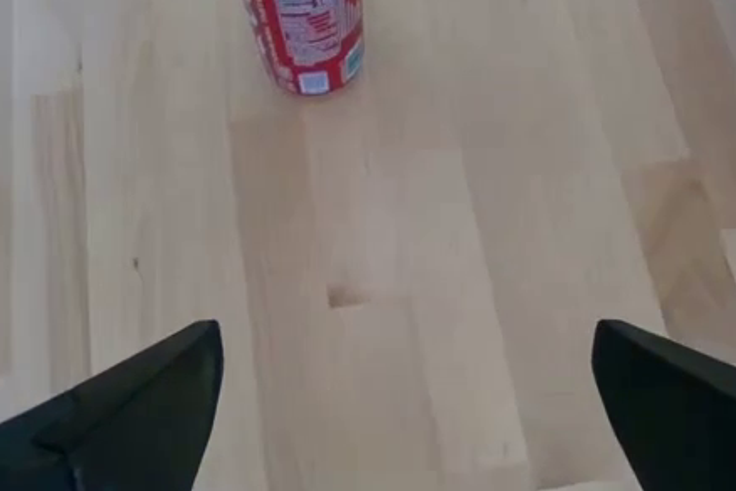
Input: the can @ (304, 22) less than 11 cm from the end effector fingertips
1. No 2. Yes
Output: 1
